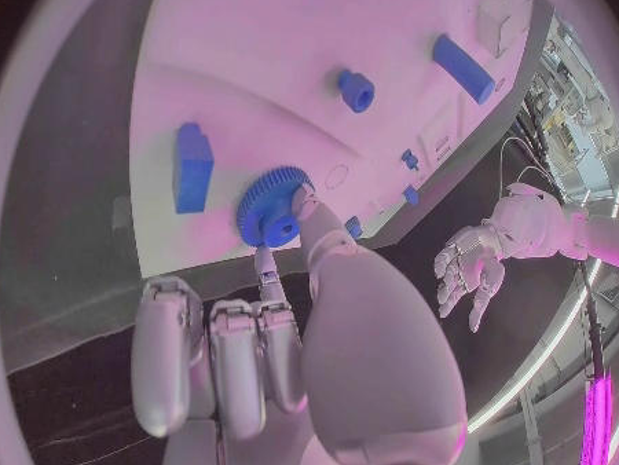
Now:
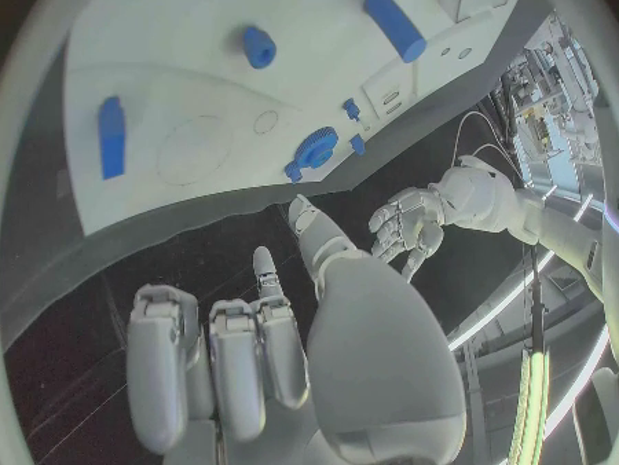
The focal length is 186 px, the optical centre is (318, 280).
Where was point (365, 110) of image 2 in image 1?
[420, 159]
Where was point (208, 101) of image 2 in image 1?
[288, 149]
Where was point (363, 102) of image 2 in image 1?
[419, 151]
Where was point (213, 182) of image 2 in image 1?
hidden
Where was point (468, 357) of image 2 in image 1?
[526, 405]
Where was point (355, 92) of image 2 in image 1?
[413, 142]
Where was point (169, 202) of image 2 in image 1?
[236, 256]
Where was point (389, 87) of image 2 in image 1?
[441, 132]
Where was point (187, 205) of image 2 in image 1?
[252, 260]
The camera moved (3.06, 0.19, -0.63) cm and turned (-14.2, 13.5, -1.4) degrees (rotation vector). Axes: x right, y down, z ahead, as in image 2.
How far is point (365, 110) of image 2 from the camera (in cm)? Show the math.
Match in image 1: (420, 159)
Lens distortion: too large to triangulate
Depth by eye ~ 21.0 cm
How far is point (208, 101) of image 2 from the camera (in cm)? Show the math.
Match in image 1: (288, 149)
Lens distortion: too large to triangulate
Depth by eye ~ 8.2 cm
